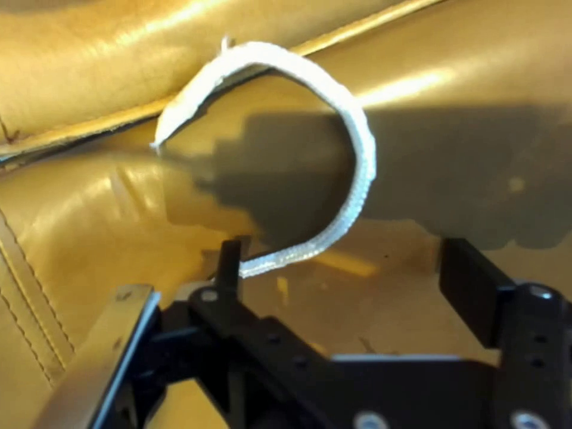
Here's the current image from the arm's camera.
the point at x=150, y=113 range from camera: 16 cm
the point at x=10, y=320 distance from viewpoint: 16 cm
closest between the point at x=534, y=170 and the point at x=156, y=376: The point at x=156, y=376
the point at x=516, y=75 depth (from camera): 15 cm
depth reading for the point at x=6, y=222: 15 cm
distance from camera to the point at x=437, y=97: 15 cm
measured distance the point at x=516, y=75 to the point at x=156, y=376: 15 cm
